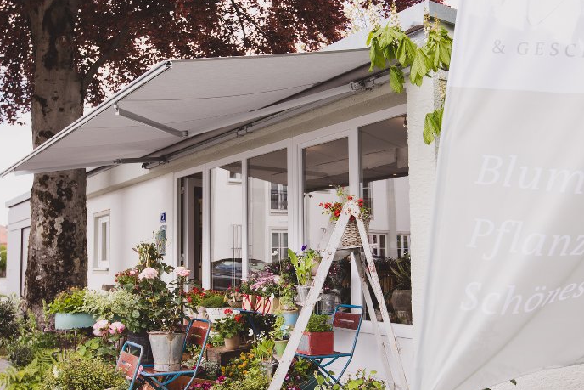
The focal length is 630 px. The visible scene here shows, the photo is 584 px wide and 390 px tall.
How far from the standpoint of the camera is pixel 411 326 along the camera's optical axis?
16.8 feet

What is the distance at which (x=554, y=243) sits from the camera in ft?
4.98

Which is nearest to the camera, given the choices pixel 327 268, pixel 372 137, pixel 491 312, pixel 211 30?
pixel 491 312

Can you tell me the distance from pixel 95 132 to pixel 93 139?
419 millimetres

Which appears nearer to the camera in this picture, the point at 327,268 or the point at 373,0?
the point at 327,268

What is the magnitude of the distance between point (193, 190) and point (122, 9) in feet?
10.9

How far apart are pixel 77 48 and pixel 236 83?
698cm

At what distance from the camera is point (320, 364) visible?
516 cm

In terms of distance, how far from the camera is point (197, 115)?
19.0ft

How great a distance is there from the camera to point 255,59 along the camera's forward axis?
4.11 m

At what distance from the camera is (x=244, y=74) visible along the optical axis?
4418mm

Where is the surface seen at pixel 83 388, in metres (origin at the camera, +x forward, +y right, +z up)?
(3.79, -1.25, -1.16)

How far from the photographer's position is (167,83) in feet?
14.3

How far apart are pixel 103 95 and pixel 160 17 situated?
130 inches

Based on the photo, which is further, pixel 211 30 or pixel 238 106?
pixel 211 30

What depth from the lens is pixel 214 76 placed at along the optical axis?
4345mm

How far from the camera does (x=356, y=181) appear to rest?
5629 millimetres

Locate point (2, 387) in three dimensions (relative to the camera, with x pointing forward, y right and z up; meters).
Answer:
(5.94, -2.72, -1.81)

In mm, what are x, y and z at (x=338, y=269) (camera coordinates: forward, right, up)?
(5890, 437, -704)

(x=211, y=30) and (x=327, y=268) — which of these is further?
(x=211, y=30)

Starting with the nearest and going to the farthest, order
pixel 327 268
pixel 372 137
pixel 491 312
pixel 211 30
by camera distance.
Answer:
pixel 491 312 → pixel 327 268 → pixel 372 137 → pixel 211 30

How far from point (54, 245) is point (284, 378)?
5094 mm

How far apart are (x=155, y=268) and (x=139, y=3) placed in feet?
18.8
